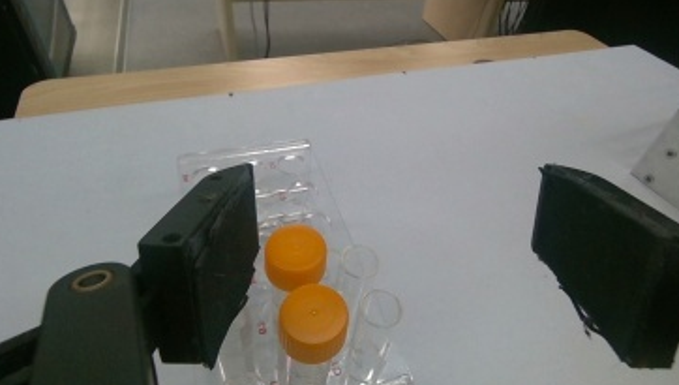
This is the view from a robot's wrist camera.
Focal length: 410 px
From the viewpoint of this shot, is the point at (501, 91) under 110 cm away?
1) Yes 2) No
1
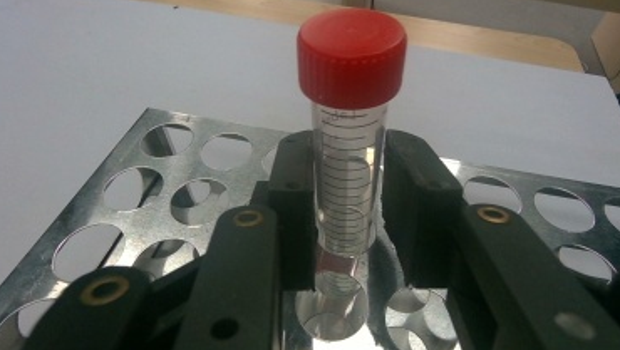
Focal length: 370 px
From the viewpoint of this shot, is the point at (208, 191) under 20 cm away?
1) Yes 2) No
1
